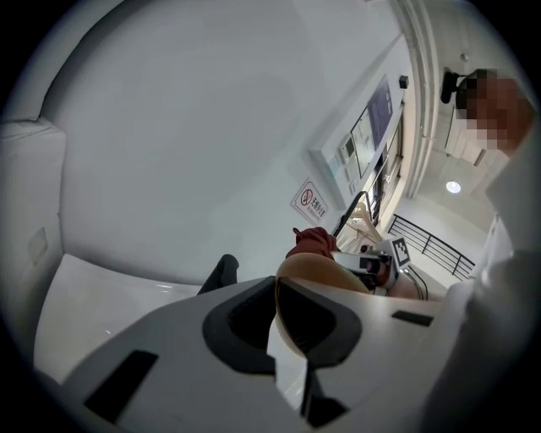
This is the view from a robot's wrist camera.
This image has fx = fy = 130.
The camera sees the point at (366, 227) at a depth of 81.4 cm.
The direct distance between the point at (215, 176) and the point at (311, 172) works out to 31.9 cm.
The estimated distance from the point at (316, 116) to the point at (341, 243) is 93.9 cm.
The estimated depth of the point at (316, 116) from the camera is 33.0 cm.
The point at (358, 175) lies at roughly 54.5 cm from the camera.
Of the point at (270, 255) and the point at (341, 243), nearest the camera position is the point at (270, 255).
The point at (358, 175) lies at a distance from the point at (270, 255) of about 56.6 cm.
